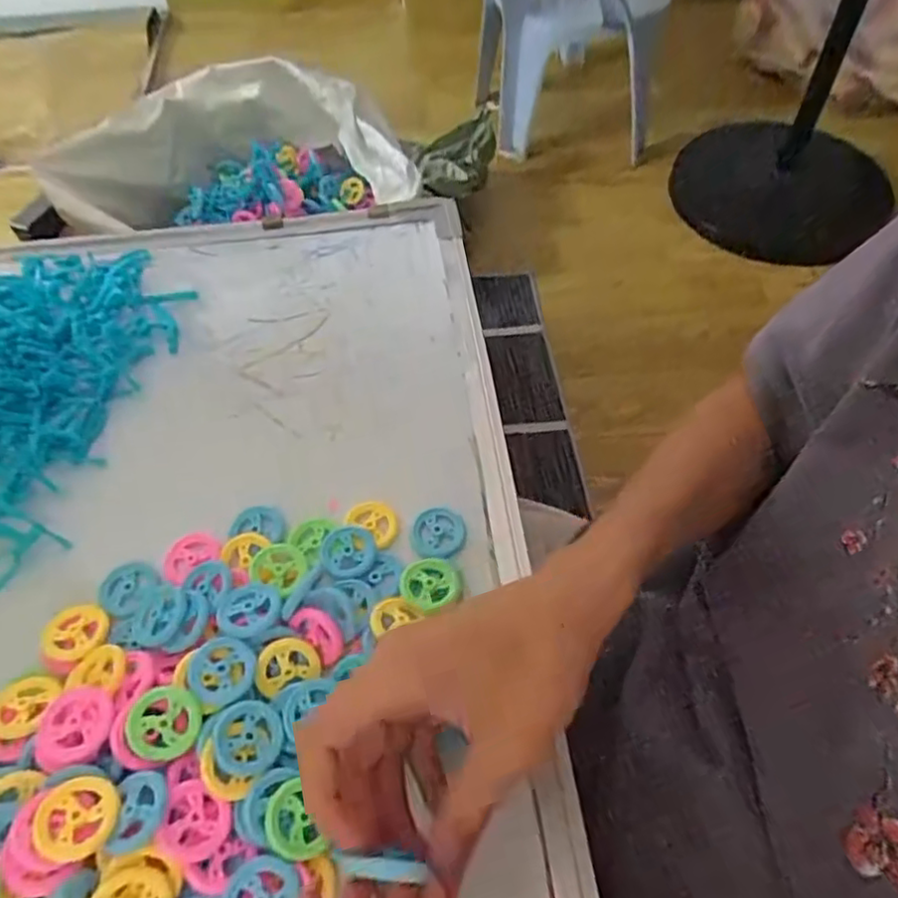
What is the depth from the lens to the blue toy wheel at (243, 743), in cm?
28.0
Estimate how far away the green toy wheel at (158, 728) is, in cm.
27.7
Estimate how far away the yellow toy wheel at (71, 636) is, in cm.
31.5
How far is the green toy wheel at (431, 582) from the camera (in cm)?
32.8
